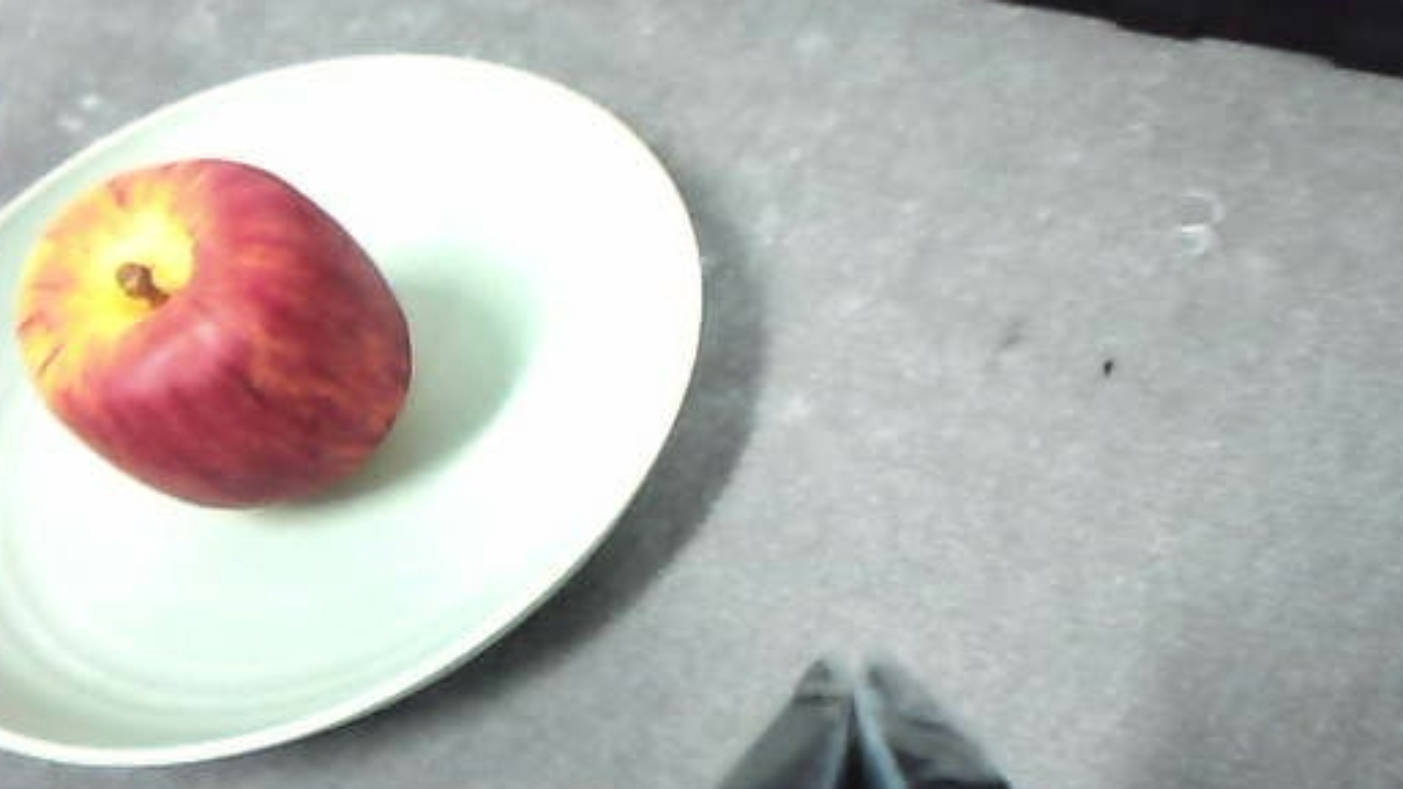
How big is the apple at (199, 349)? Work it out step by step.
Actual size ~ 6.4 cm
Edges: (98, 451), (329, 220)
Size in the image = sqrt((329 - 98)**2 + (451 - 220)**2) = 327 px
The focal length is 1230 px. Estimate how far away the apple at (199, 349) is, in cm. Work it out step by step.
Depth = focal length * actual size / size in the image = 1230 * 6.4 / 327 = 24.1 cm
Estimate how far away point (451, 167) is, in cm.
34.0
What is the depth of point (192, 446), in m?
0.245
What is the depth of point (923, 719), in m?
0.114
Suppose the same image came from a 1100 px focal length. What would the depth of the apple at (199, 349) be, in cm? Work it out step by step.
Depth = focal length * actual size / size in the image = 1100 * 6.4 / 327 = 21.5 cm
